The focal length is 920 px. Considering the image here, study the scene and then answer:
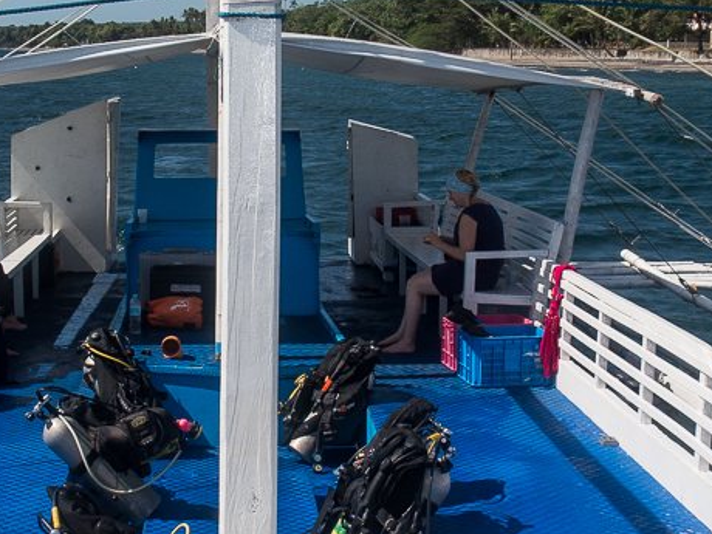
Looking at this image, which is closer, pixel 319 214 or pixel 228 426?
pixel 228 426

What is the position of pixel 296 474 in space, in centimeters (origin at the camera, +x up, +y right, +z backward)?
(-144, -43, -654)

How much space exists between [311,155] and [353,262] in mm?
30734

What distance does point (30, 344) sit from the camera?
8.88m

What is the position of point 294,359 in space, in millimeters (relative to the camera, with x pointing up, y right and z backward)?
(-758, -514, -7666)

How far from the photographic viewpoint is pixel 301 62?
957cm

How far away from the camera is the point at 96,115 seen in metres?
11.6

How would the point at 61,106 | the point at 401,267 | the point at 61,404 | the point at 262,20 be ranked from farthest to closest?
1. the point at 61,106
2. the point at 401,267
3. the point at 61,404
4. the point at 262,20

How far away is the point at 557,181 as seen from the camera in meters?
36.1

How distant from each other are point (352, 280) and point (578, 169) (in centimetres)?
400

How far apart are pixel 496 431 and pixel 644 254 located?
58.2 ft

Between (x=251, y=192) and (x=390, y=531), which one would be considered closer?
(x=251, y=192)

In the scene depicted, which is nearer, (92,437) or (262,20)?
(262,20)

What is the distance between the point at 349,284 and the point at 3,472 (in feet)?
21.2

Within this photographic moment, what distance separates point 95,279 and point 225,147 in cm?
965

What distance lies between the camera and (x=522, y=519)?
18.7 feet

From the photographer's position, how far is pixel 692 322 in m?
16.5

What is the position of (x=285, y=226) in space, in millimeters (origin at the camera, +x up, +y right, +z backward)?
(396, -694, -9001)

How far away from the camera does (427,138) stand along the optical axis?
51.9m

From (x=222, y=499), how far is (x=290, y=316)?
6582 millimetres

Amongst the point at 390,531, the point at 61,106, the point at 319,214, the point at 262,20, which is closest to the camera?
the point at 262,20

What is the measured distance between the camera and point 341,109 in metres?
71.2

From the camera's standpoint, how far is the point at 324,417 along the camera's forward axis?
673 cm
